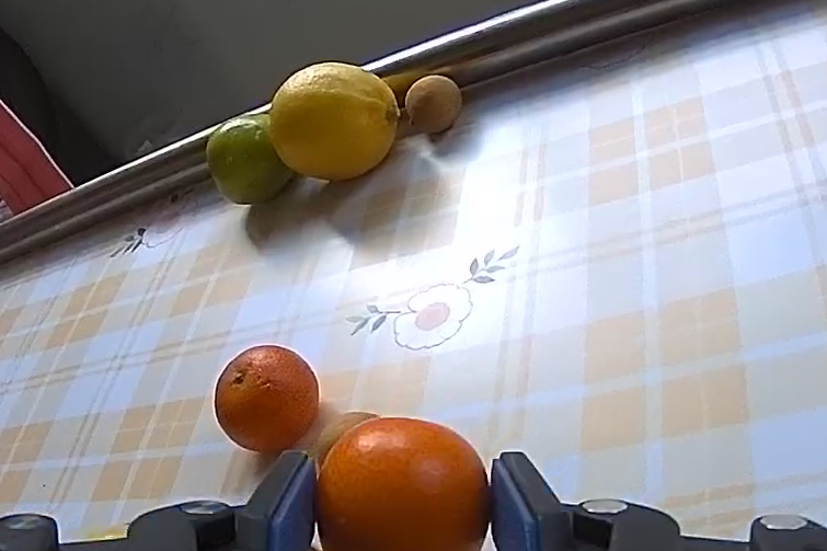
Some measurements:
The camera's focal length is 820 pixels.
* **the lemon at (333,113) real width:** 60 millimeters
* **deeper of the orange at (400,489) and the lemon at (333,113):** the lemon
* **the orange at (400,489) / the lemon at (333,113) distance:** 261 millimeters
